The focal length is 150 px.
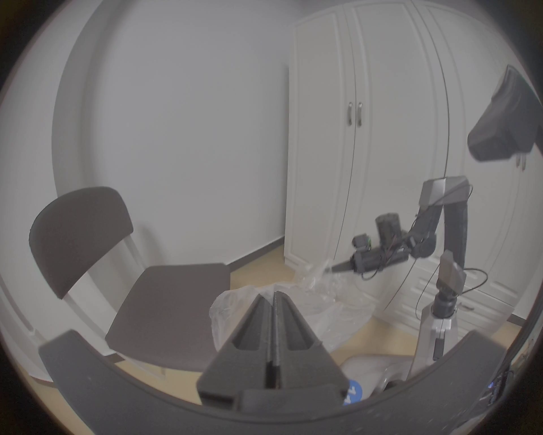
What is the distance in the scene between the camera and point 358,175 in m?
0.60

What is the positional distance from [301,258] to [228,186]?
702 mm

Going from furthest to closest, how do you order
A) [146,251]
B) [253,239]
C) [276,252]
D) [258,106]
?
[276,252]
[253,239]
[258,106]
[146,251]

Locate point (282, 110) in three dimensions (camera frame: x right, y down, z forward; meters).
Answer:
(0.087, -0.824, 0.966)

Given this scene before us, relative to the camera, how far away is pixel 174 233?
71.4 centimetres

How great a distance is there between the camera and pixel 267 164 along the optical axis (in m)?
1.04

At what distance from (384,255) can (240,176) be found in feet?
2.83

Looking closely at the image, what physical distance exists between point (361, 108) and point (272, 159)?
2.271ft

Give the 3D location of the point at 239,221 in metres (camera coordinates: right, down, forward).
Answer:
(-0.217, 0.025, 1.014)

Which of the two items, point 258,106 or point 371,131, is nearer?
point 371,131

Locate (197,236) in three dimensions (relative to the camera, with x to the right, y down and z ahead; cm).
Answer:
(-44.0, 11.1, 81.8)

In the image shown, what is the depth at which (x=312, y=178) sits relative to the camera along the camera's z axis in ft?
2.57

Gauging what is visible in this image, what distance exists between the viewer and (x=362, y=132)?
1.714 feet

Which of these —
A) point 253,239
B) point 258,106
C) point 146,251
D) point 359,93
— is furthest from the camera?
point 253,239

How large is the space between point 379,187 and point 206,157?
2.860 ft

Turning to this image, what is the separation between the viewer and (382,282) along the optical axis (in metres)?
0.61

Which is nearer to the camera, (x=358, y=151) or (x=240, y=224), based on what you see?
(x=358, y=151)

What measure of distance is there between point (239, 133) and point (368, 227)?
888mm

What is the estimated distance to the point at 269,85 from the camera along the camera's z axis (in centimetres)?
81.6

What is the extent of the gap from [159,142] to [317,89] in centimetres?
82.7

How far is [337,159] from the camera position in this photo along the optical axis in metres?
0.65

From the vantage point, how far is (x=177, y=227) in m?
0.72

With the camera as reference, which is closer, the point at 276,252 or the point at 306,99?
the point at 306,99
